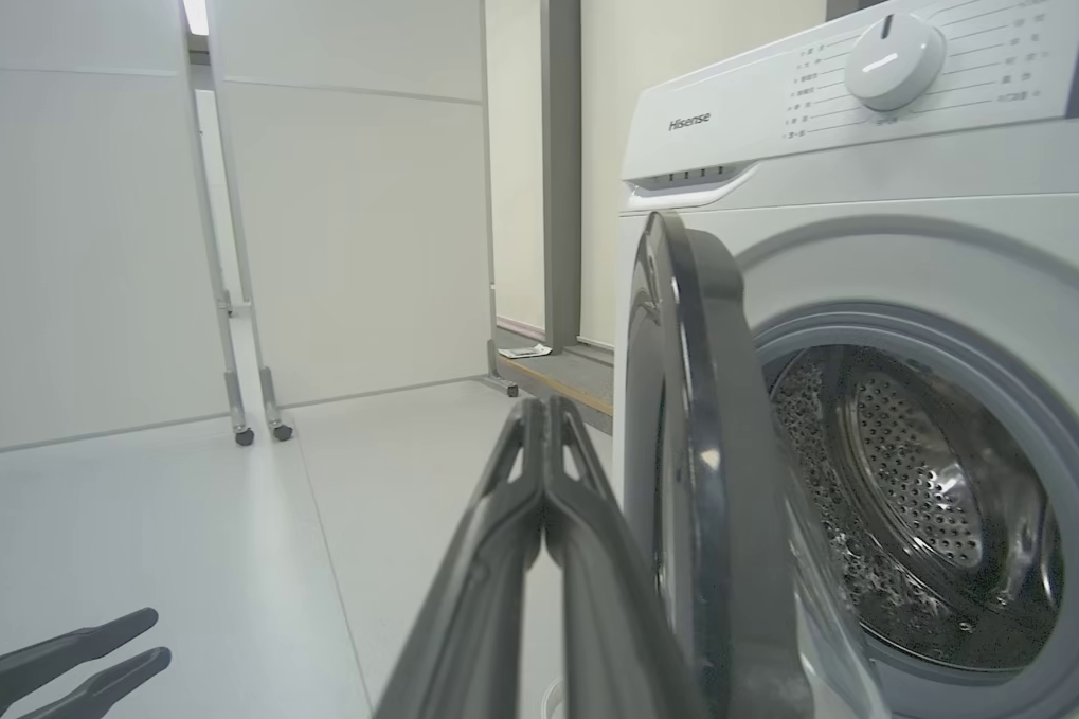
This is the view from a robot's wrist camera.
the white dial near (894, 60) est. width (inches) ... 2.3
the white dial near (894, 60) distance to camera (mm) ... 342
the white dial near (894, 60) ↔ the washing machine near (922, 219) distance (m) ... 0.109
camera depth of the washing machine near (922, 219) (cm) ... 34.3
